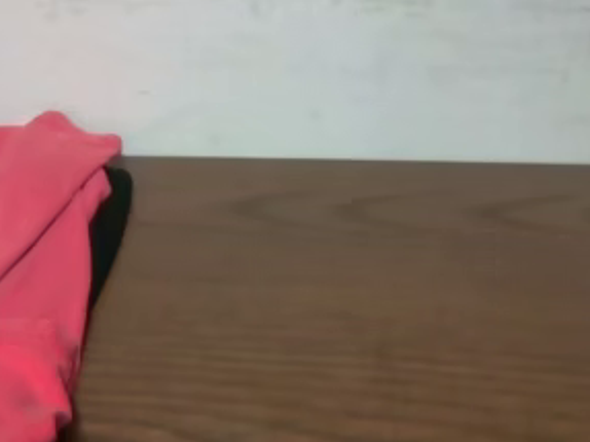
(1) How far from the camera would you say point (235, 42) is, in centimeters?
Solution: 57.7
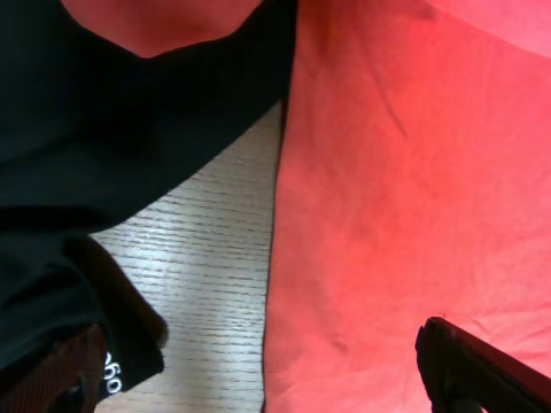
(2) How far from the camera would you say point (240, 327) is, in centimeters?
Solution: 20.3
